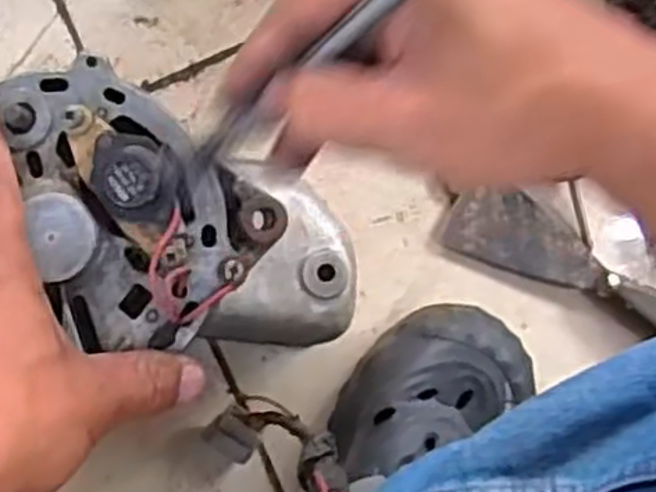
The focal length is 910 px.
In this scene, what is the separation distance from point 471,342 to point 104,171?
0.31 metres

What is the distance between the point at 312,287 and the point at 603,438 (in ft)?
0.58

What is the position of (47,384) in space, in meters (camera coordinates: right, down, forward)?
(-0.093, 0.046, 0.298)

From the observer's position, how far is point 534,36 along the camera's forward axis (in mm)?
258

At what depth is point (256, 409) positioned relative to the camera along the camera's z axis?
596mm

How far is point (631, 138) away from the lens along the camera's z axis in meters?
0.26

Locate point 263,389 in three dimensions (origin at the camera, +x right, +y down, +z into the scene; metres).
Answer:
(-0.044, 0.094, 0.615)

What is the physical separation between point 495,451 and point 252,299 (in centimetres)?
16.2

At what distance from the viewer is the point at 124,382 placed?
336mm

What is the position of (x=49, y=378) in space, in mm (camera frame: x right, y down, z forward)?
(-93, 44, 300)

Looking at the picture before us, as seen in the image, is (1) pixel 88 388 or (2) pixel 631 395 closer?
(1) pixel 88 388

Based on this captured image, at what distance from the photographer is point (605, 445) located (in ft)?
1.42

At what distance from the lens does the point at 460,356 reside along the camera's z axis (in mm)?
590

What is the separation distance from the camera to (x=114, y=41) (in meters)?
0.59

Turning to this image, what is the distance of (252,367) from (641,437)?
268mm

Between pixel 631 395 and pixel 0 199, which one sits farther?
pixel 631 395

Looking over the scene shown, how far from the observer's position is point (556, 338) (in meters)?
0.66

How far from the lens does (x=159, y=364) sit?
1.159 feet

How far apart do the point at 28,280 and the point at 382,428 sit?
0.979 ft

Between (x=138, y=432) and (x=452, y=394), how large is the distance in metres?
0.20
